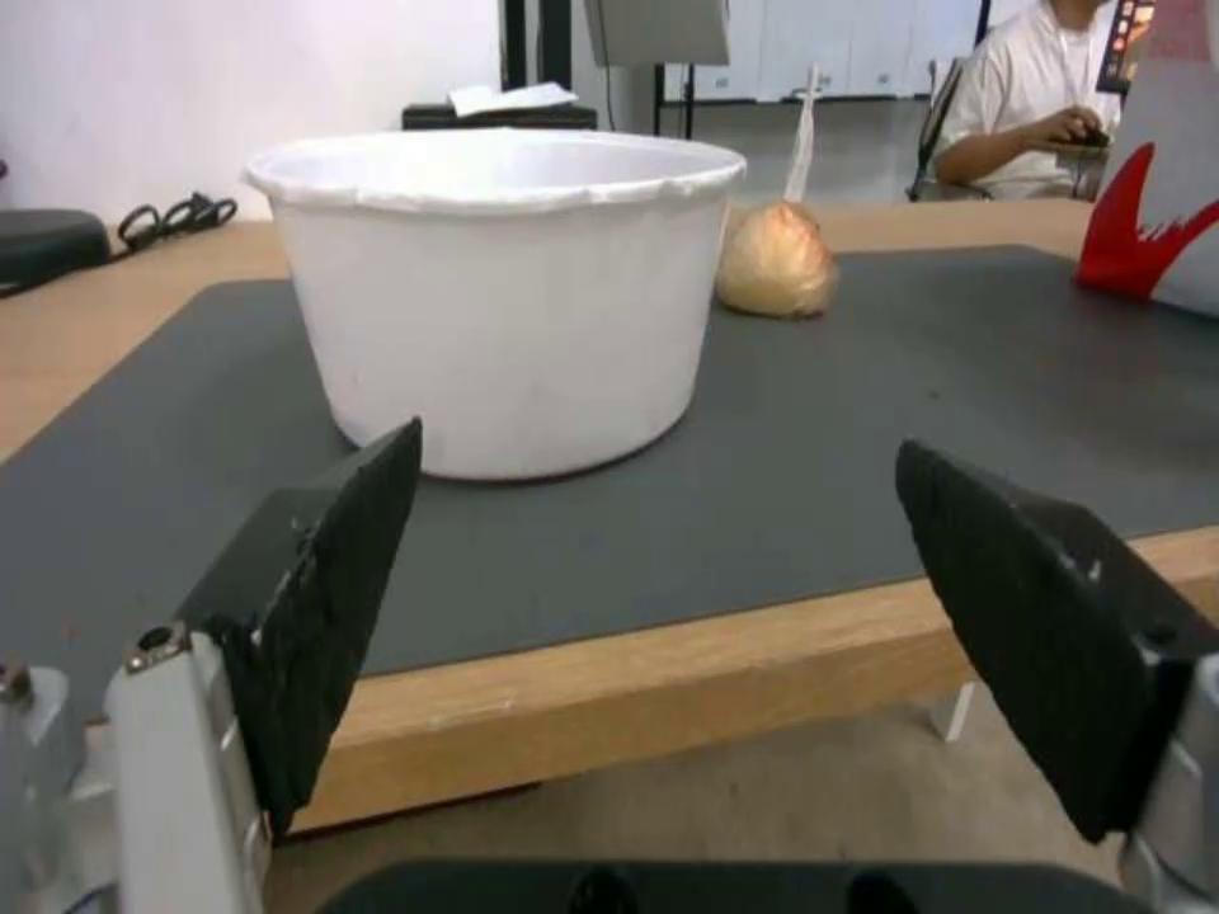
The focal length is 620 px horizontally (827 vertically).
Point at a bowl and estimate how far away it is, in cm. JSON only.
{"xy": [503, 287], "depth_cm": 22.8}
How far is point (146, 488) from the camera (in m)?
0.261
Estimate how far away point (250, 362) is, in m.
0.367
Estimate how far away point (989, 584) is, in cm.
10.0
